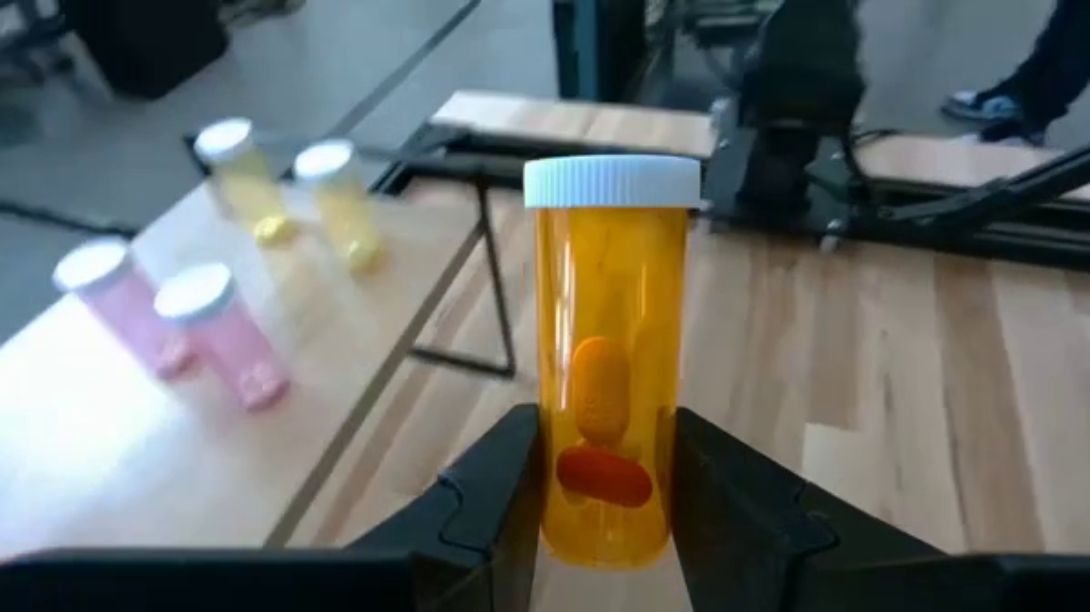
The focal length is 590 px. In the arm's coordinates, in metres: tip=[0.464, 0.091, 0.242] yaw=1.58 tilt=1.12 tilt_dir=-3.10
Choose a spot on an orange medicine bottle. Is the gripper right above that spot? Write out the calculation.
Orange medicine bottle: pixel (606, 356)
Where the gripper would land: (612, 435)
Offset right in the image: about 0.000 m
Offset up in the image: about -0.003 m
Image right, in the arm's axes = (cos(yaw), sin(yaw)) = (cos(1.58), sin(1.58)) = (-0.009, 1.000)
Image up, in the arm's axes = (-sin(yaw), cos(yaw)) = (-1.000, -0.009)
Move = offset right * image right + offset up * image up = 0.000 * (-0.009, 1.000) + (-0.003) * (-1.000, -0.009) = (0.003, 0.000) m
New position = tip + move = (0.464, 0.091) + (0.003, 0.000) = (0.467, 0.091) m
Length of the move = sqrt(0.003^2 + 0.000^2) = 0.003 m
Lined up (within 0.02 m)? 0.003 < 0.02, so yes
